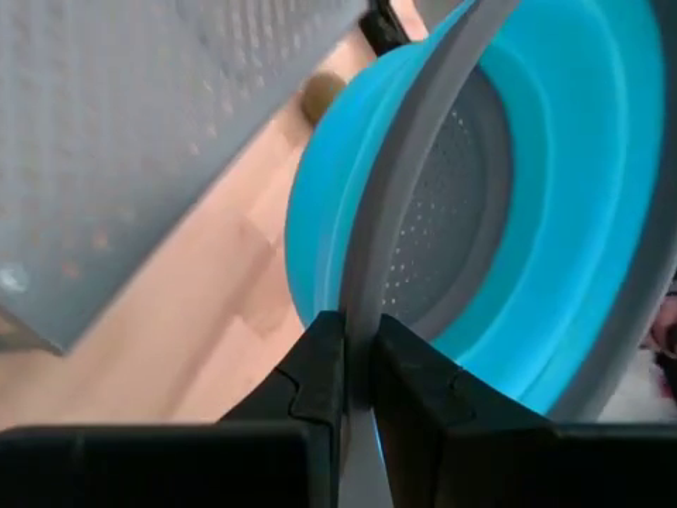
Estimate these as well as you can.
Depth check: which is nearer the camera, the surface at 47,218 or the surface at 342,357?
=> The surface at 342,357
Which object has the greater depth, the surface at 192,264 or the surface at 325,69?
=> The surface at 325,69
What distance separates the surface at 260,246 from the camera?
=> About 43.2 cm
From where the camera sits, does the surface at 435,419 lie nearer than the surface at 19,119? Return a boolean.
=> True
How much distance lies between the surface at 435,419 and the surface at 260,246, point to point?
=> About 38.2 cm
